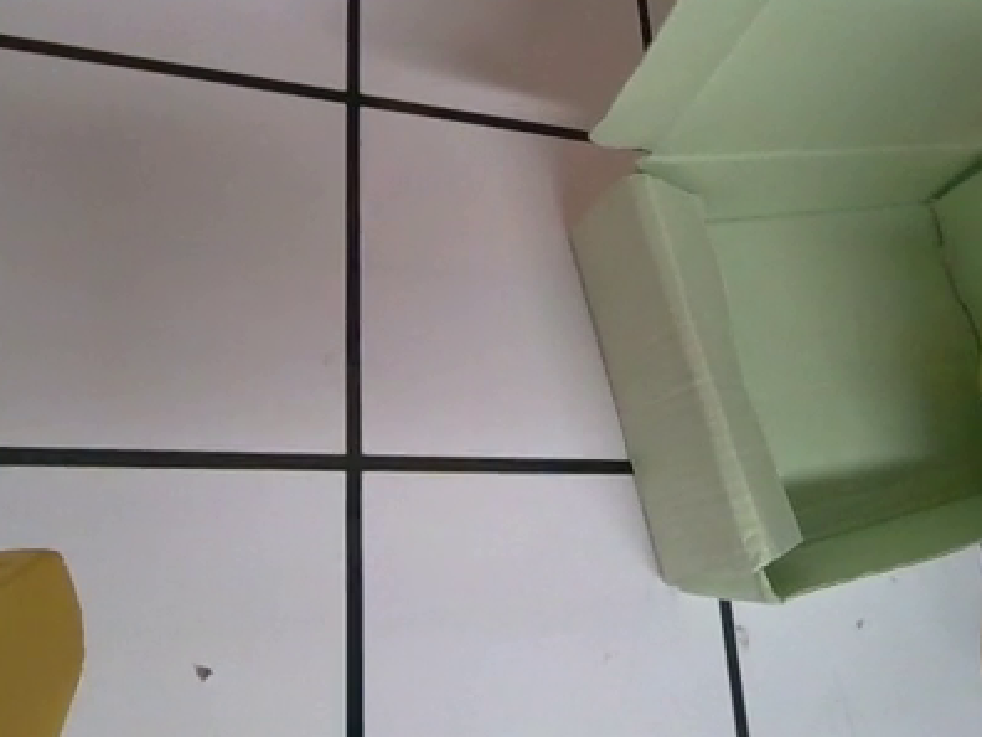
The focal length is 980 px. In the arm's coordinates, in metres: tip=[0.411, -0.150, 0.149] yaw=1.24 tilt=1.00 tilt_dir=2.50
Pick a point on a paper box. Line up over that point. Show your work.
Paper box: pixel (822, 366)
Going straight down, the gripper lands at: (249, 676)
Gap right in the image ≈ 0.163 m
Gap up in the image ≈ 0.093 m
Image right, in the arm's axes = (cos(yaw), sin(yaw)) = (cos(1.24), sin(1.24)) = (0.325, 0.946)
Image up, in the arm's axes = (-sin(yaw), cos(yaw)) = (-0.946, 0.325)
Move = gap right · image right + gap up · image up = 0.163 · (0.325, 0.946) + 0.093 · (-0.946, 0.325) = (-0.035, 0.184) m
Target = tip + move = (0.411, -0.150) + (-0.035, 0.184) = (0.376, 0.034) m
Length of the move = √((-0.035)² + 0.184²) = 0.187 m
Already lined up (within 0.02 m)? 0.187 ≥ 0.02, so no
